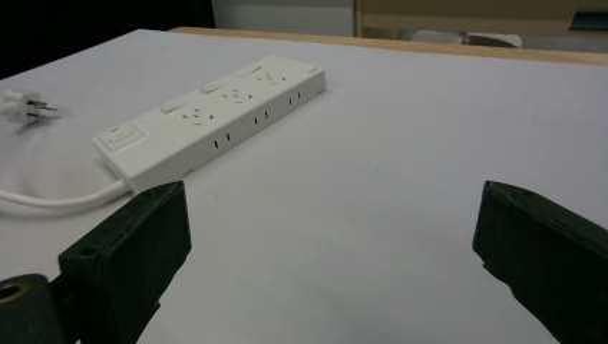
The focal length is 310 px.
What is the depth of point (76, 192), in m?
0.25
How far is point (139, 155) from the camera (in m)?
0.23
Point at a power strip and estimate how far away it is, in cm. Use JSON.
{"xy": [164, 145], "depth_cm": 24.2}
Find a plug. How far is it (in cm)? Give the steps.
Position in the image: (22, 108)
Edge pixels: (27, 91), (27, 122)
Apparent size = 122 - 91 = 31 px
True size ~ 3.4 cm
Distance from the camera = focal length * true size / apparent size = 310 * 3.4 / 31 = 34.0 cm
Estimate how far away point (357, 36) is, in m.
1.50
